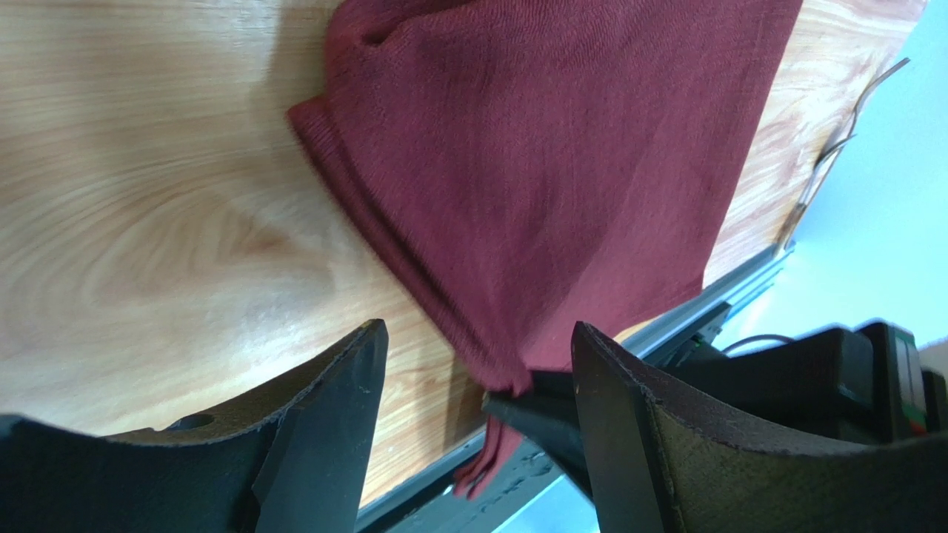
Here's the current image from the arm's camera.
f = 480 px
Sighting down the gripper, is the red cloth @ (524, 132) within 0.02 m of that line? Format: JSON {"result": false}
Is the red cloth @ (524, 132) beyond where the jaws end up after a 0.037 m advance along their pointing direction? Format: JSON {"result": true}
